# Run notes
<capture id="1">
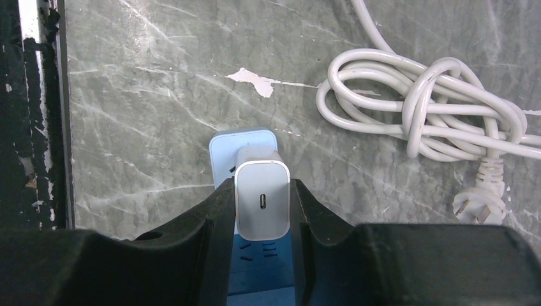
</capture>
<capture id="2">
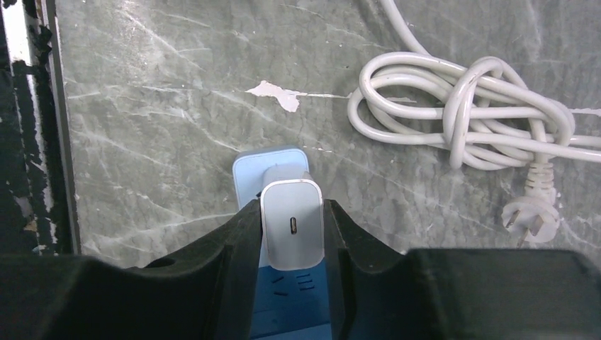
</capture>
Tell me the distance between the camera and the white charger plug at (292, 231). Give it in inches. ~6 in.
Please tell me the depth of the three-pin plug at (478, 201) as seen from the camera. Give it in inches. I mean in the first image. ~8 in.
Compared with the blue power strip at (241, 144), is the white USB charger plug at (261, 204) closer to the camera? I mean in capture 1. Yes.
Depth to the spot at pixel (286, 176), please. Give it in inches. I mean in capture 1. ~5 in.
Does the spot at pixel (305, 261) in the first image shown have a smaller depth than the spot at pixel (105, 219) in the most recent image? Yes.
